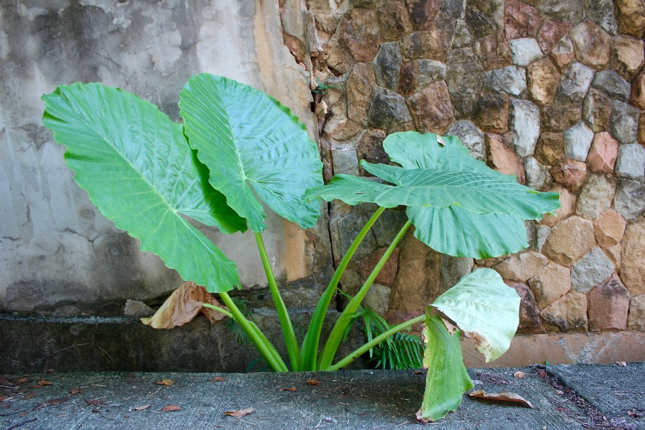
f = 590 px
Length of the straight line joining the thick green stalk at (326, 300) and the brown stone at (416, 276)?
1.1 ft
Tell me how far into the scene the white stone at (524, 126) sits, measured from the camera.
5.2 ft
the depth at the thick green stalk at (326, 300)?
4.6 ft
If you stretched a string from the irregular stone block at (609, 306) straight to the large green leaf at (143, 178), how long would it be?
4.1 ft
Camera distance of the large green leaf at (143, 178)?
4.2 ft
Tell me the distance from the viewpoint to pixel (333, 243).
5.3 ft
